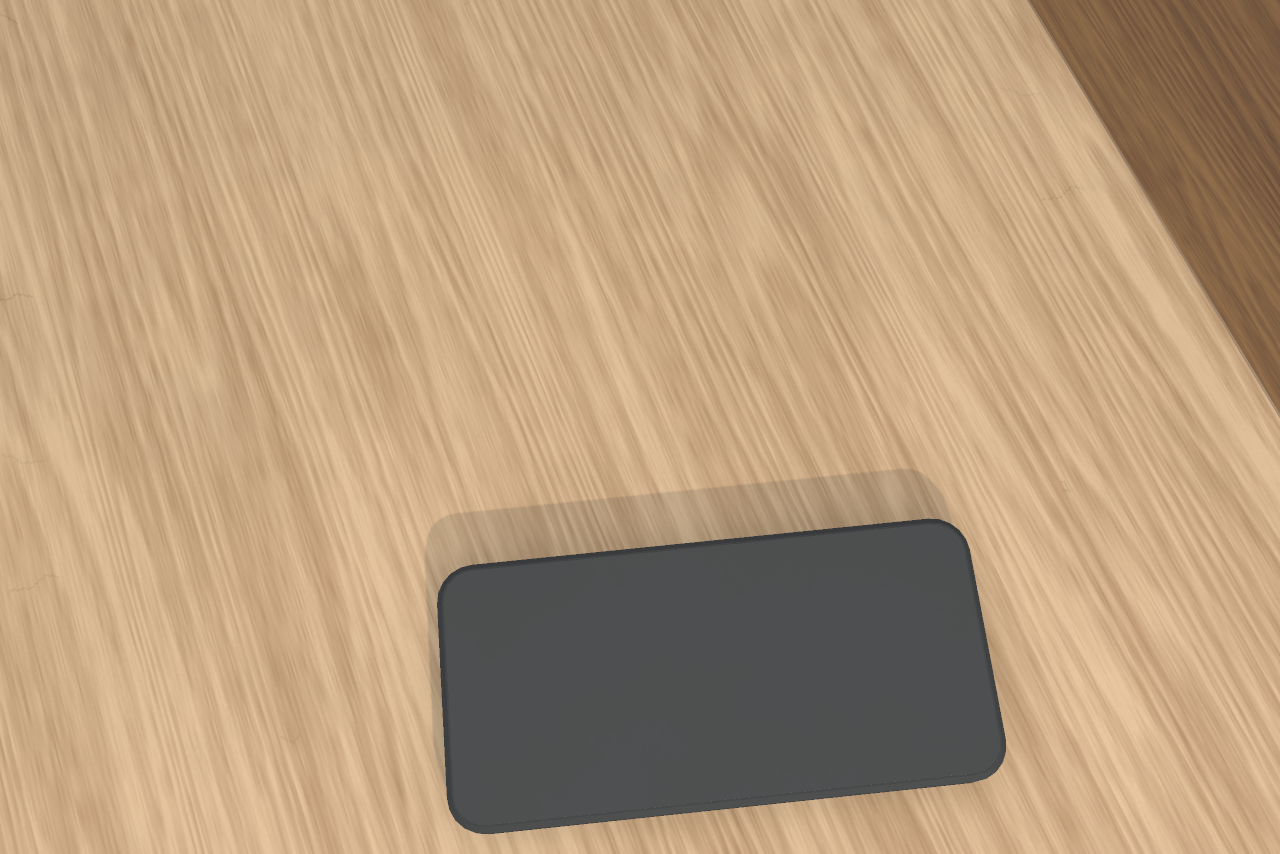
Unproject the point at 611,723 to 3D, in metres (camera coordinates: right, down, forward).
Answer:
(-0.007, 0.076, 0.331)

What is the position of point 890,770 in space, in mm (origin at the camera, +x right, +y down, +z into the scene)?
(63, 87, 326)

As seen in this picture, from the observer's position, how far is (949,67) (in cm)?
40.4

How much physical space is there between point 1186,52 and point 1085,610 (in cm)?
123.9

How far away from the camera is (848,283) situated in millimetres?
380

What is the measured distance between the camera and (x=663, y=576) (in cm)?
34.3

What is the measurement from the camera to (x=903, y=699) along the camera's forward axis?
332 mm

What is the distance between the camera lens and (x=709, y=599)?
0.34 m

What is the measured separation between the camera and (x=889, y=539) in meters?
0.35

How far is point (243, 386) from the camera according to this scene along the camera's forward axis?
371 millimetres

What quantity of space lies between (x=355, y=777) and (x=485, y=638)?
0.160 ft

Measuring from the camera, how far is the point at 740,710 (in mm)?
332

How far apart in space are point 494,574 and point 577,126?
0.14 m

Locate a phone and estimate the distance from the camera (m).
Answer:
[714,676], 0.335 m

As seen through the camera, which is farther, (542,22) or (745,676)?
(542,22)

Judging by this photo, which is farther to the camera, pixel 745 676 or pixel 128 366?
pixel 128 366

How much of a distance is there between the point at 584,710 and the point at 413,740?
0.05 meters

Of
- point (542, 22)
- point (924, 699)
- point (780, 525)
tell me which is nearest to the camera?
point (924, 699)
